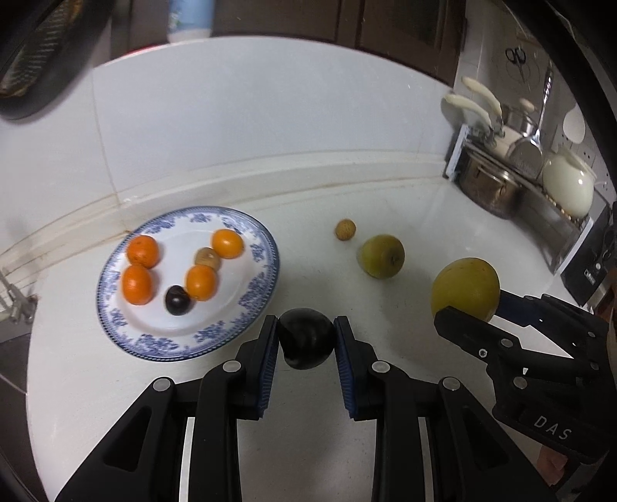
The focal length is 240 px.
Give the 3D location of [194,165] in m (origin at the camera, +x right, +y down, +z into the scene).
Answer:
(-0.152, -0.131, 0.279)

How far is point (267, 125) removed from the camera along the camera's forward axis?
0.946 ft

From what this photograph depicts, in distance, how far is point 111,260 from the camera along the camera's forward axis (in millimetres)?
218

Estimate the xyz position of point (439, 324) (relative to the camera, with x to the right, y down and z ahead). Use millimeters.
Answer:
(78, 36, 119)

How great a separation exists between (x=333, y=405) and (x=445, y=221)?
1.183ft

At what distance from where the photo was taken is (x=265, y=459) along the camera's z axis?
0.123m

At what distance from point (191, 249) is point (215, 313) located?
0.323 feet

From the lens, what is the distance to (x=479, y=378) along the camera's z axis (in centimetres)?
17.0

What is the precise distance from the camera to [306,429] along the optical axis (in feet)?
0.471

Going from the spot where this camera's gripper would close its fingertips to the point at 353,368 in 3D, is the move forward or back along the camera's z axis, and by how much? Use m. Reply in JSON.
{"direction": "back", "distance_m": 0.053}

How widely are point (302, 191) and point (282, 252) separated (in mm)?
149

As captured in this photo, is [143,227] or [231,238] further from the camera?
[143,227]

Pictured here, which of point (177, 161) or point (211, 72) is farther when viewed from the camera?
point (177, 161)

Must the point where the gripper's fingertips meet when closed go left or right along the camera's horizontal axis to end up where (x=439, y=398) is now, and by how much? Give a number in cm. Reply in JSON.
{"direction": "right", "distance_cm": 4.4}

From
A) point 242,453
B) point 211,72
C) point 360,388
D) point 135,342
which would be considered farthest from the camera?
point 211,72

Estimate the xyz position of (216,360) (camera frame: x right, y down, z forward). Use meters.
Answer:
(-0.074, 0.082, 0.175)

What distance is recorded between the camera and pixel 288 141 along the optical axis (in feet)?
1.050

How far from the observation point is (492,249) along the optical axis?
12.86 inches

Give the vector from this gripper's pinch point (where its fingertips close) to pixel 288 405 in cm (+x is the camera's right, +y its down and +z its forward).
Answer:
(-1.3, 7.4, 2.6)

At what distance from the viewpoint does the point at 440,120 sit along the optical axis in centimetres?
40.8

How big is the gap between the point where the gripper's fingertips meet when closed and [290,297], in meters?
0.100

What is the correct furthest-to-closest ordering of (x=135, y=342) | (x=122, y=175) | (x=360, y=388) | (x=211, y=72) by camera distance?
(x=122, y=175), (x=211, y=72), (x=135, y=342), (x=360, y=388)

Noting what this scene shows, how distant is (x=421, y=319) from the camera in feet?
0.724

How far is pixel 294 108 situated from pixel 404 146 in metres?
0.265

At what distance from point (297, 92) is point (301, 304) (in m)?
0.280

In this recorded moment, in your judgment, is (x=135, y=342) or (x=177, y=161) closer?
(x=135, y=342)

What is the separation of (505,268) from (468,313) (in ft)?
0.997
